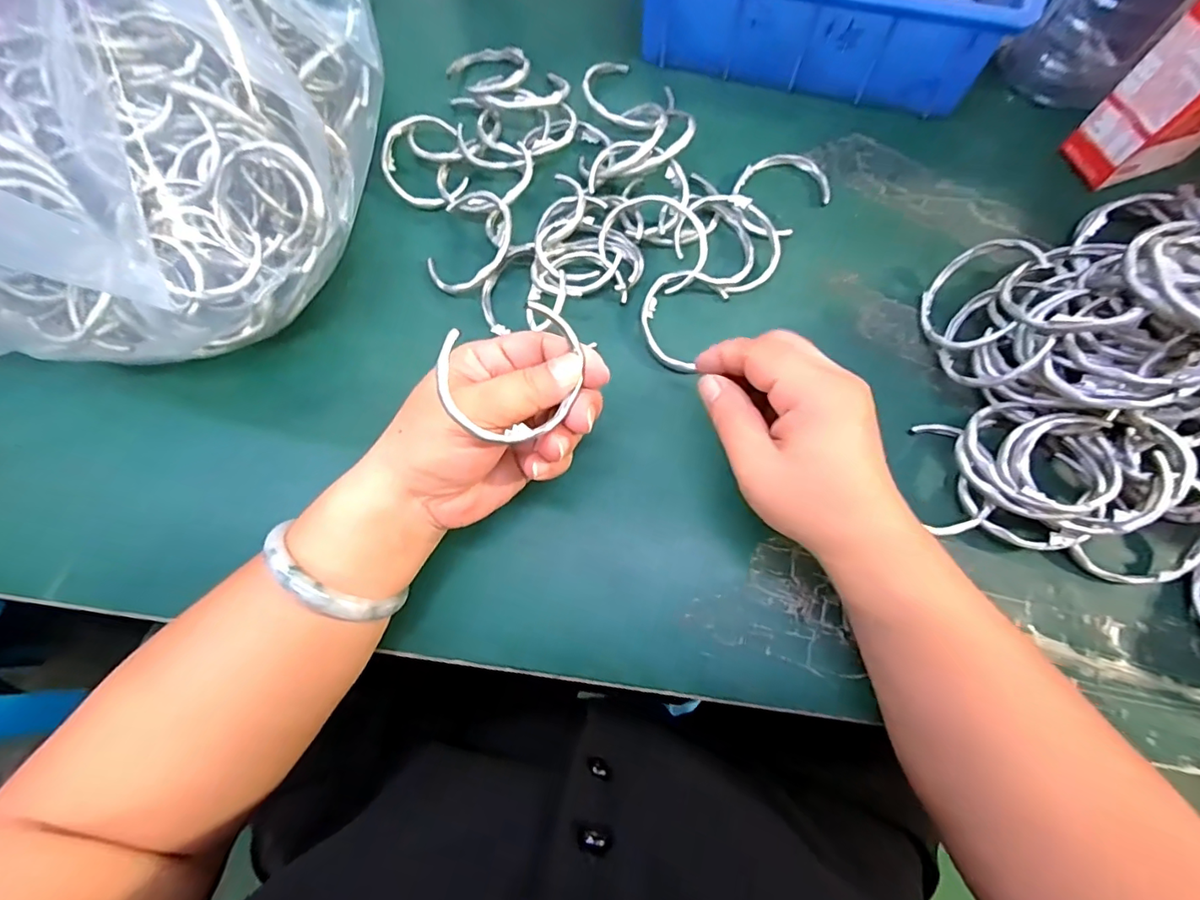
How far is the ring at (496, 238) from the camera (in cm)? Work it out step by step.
Endpoints: (489, 191), (452, 294)
Physical span: about 7.0 cm
Span in the image = sqrt((489 - 452)^2 + (294 - 191)^2) = 109 px
Focal length: about 520 px
Depth = focal length * physical span / span in the image = 520 * 7.0 / 109 = 33.4 cm
